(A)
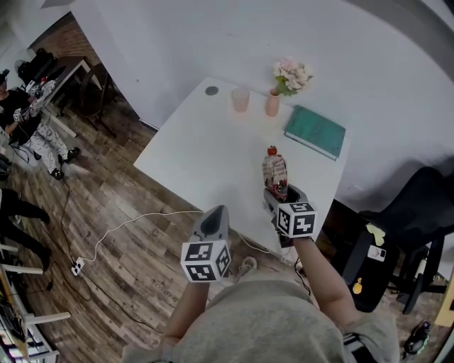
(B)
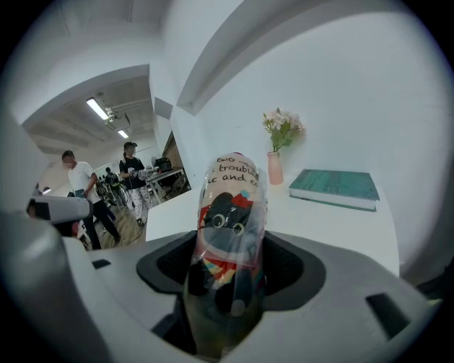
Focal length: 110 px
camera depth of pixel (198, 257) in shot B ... 3.0 inches.
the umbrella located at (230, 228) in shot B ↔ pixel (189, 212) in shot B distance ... 14.3 inches.
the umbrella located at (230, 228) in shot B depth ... 3.2 inches.
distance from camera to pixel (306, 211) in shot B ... 9.5 inches.
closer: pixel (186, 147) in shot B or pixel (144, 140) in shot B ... Pixel (186, 147) in shot B.
